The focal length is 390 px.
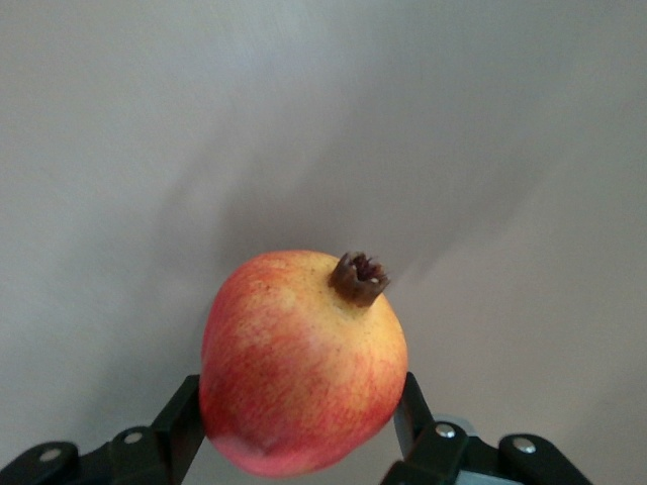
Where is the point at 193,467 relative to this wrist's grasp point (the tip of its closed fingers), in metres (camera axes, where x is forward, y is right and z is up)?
(0.061, -0.066, -0.070)

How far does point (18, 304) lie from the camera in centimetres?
18.6

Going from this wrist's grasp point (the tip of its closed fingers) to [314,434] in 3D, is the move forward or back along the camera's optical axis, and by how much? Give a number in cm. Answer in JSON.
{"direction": "back", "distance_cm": 5.5}

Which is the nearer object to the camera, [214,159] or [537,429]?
[214,159]

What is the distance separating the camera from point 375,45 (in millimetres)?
181

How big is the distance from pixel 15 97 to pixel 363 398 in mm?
184

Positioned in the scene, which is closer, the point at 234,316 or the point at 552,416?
the point at 234,316

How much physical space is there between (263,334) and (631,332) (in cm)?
26.1

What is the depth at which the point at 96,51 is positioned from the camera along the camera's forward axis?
0.16 m

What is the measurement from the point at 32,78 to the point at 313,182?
0.13 meters

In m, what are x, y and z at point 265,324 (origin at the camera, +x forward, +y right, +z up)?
(0.111, -0.017, -0.023)

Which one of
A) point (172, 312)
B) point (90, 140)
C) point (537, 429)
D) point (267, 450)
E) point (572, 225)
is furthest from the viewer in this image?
point (537, 429)

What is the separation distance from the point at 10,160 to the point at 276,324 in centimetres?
14.9

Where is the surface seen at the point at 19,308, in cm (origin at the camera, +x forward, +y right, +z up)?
(18.7, -14.8, -3.1)

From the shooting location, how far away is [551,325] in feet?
0.80

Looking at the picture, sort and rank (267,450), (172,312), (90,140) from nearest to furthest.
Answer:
(267,450), (90,140), (172,312)

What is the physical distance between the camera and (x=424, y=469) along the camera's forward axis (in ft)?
0.29

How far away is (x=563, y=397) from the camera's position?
260 mm

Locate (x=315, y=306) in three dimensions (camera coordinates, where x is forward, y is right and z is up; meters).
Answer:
(0.113, -0.003, -0.018)

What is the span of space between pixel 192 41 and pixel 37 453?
0.518 feet

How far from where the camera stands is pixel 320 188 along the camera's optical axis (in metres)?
0.19

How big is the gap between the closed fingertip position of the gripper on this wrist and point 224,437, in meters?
0.05

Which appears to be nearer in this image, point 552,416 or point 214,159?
point 214,159

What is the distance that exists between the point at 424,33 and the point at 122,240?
17.3 centimetres

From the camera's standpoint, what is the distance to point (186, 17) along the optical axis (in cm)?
16.5

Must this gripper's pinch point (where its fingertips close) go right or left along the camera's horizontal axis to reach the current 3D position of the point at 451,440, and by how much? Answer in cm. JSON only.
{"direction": "right", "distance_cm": 4.5}

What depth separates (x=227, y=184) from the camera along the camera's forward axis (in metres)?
0.19
